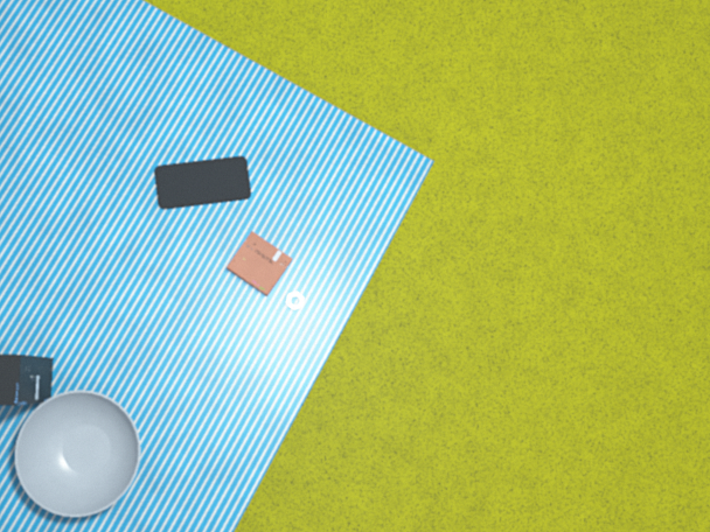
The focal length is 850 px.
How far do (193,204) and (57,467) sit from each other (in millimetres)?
464

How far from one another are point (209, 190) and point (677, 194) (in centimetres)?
156.1

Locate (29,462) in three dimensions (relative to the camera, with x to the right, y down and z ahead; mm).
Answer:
(-492, 298, 1267)

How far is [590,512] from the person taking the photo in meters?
2.290

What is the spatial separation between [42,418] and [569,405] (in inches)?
58.57

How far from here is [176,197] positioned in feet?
4.521

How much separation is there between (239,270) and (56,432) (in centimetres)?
38.1

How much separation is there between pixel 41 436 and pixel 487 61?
1.657m

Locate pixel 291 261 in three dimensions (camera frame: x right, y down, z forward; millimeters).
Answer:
(-105, -7, 1387)

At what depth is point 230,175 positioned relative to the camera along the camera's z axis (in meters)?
1.394

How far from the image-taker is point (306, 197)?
141.3 cm

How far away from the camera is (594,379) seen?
7.673ft

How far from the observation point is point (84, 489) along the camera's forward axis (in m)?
1.295

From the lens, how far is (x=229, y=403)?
4.442 feet

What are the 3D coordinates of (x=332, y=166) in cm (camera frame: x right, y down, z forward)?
(-3.9, -16.9, 142.6)

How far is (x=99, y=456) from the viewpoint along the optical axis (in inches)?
51.75

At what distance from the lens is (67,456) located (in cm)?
130.8
